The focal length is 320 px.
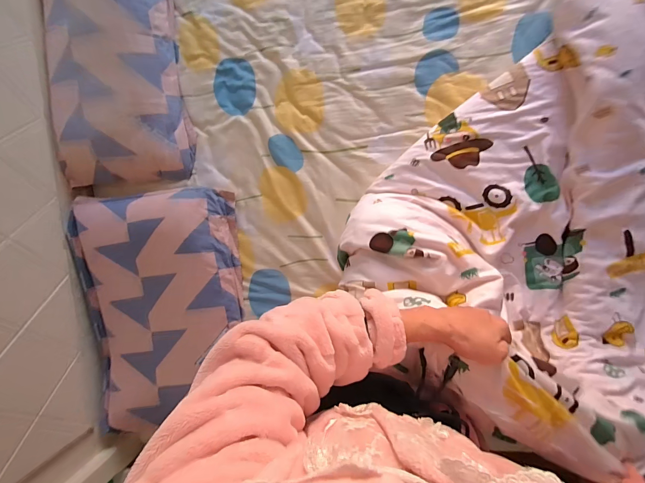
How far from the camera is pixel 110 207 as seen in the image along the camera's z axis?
847 mm

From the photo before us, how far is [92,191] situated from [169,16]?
529mm

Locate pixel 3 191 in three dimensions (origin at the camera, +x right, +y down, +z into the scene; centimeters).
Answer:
(-73.2, -11.4, 73.4)

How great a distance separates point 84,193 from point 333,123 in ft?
2.437

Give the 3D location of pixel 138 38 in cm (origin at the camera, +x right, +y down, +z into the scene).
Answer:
(-45.2, -50.0, 78.4)

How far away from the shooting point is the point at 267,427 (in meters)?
0.237

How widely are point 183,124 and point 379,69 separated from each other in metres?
0.535

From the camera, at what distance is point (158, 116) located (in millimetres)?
828

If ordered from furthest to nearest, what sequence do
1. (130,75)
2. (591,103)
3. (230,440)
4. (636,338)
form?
(130,75), (636,338), (591,103), (230,440)

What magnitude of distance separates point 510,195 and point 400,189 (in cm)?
22.9

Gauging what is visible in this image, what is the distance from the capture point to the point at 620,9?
1.844 feet

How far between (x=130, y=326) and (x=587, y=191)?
1.112m

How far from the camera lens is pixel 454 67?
783 millimetres

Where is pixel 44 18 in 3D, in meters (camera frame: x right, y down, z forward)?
(-0.731, -0.588, 0.842)

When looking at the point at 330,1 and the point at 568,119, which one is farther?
the point at 330,1

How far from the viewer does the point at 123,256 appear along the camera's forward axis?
0.837 metres

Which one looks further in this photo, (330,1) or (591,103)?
(330,1)

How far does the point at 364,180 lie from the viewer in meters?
0.840

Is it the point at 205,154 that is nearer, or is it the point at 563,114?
the point at 563,114

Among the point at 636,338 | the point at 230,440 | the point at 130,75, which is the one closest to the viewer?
the point at 230,440

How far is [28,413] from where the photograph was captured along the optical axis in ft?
2.343

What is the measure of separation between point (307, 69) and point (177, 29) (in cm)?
37.4

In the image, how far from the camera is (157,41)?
81.6 centimetres
